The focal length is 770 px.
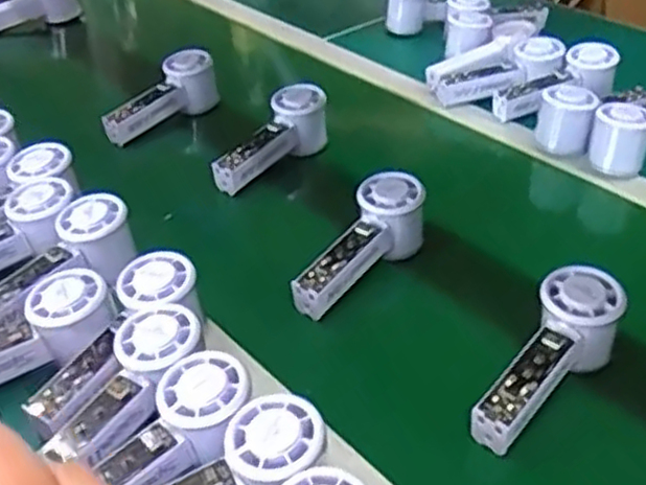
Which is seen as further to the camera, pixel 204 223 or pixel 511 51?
pixel 511 51

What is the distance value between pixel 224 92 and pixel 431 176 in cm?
40.5

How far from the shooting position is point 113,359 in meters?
0.530

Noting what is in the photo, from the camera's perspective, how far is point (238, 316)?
2.560 ft

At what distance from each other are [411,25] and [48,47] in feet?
1.844

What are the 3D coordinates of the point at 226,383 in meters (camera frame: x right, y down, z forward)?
(-0.059, 0.086, 0.478)

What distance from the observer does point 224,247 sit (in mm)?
778

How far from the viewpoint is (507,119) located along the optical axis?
879 mm

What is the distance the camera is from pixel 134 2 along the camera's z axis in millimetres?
1619

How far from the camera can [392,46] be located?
1.127 metres

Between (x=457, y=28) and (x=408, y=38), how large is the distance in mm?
148

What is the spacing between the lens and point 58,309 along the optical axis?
542mm

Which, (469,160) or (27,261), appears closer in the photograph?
(27,261)

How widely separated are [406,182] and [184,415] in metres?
0.290

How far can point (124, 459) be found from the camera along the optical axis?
470 millimetres

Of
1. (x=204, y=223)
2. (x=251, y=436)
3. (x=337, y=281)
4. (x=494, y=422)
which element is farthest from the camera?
(x=204, y=223)

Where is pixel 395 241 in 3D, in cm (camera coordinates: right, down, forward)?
(6.3, -0.1, 66.8)

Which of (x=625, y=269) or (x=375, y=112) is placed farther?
(x=375, y=112)

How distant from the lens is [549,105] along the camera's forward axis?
80.5 cm

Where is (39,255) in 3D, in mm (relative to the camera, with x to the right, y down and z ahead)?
(-232, 10, 635)

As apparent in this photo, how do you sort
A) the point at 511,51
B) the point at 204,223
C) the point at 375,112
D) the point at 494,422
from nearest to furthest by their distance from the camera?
the point at 494,422 < the point at 204,223 < the point at 511,51 < the point at 375,112

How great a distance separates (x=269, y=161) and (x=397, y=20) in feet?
1.376

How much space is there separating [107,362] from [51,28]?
0.802 meters
